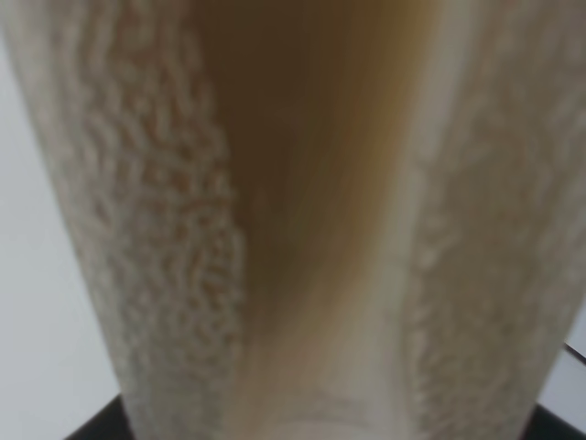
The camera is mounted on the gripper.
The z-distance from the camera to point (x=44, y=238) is 23 centimetres.
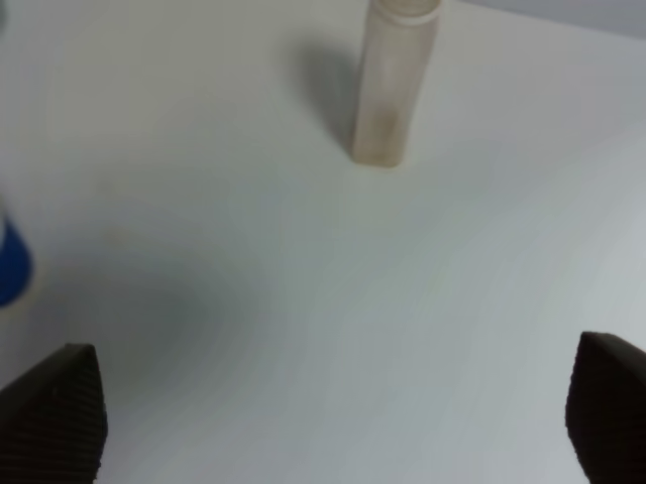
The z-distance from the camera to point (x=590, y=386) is 11 centimetres.
